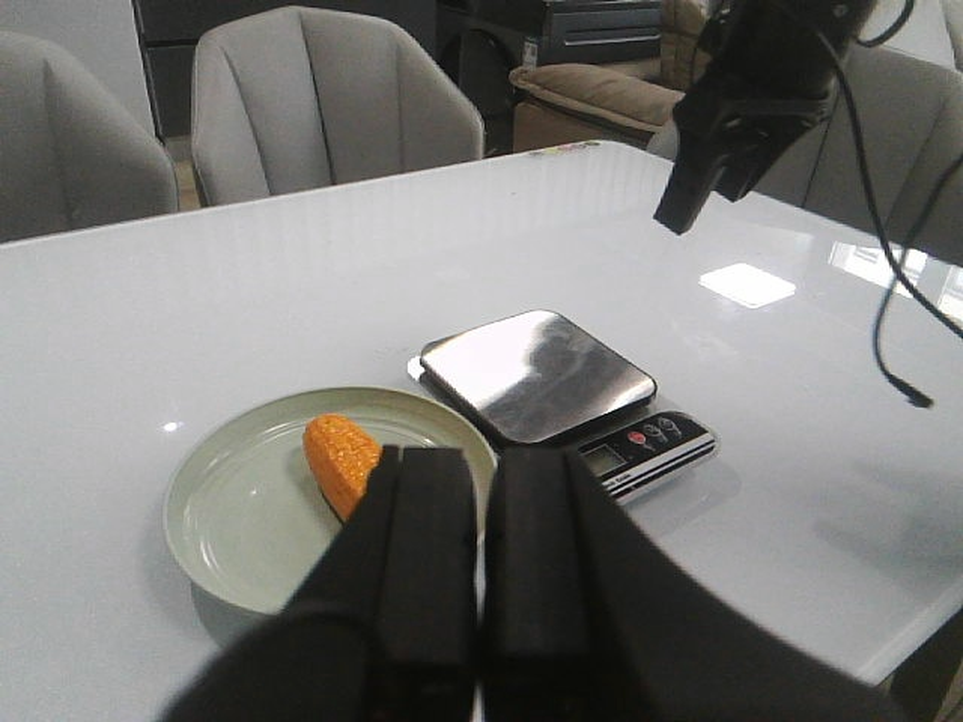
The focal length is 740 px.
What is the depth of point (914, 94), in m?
1.05
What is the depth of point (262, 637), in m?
0.07
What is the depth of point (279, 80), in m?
1.19
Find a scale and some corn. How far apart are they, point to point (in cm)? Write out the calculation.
Scale: pixel (533, 379), depth ≈ 53.6 cm
Corn: pixel (342, 455), depth ≈ 44.7 cm
Gap across the image ≈ 12.8 cm
Depth gap = 53.6 - 44.7 = 8.9 cm
Distance = √(gap across the image² + depth gap²) = √(12.8² + 8.9²) = 15.6 cm
